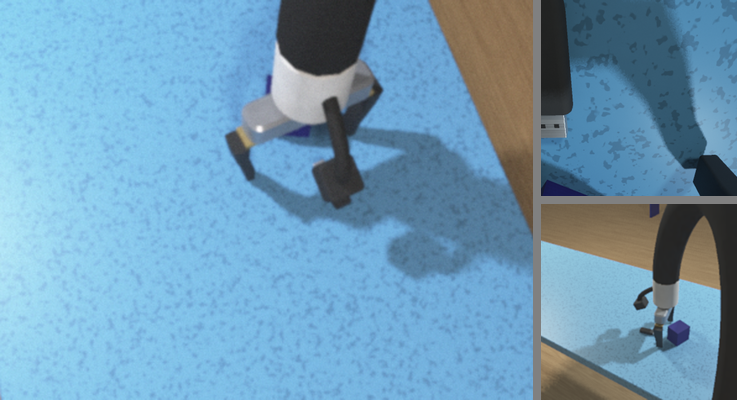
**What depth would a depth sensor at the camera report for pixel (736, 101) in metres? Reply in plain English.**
I'd say 0.092 m.

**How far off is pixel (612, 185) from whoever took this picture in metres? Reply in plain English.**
Close to 0.102 m.

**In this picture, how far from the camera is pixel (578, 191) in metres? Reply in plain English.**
It's about 0.100 m away.

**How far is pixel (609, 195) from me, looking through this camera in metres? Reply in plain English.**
Roughly 0.105 m.

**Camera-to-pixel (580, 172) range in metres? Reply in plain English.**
About 0.095 m.

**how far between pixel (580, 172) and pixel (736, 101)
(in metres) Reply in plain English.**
Looks like 0.077 m.

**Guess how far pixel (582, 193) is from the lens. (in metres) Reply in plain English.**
0.101 m.

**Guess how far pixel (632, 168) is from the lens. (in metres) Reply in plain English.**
Pixel (632, 168) sits about 0.099 m away.

